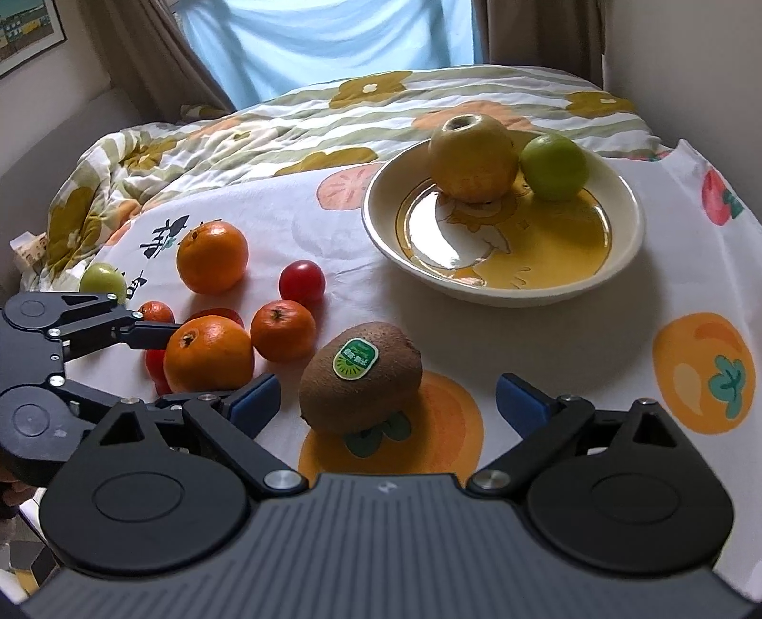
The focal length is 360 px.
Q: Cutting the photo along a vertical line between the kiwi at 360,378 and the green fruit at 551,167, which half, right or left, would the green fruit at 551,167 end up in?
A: right
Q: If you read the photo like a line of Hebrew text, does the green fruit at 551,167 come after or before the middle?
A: before
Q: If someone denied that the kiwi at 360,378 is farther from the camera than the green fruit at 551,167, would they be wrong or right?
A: right
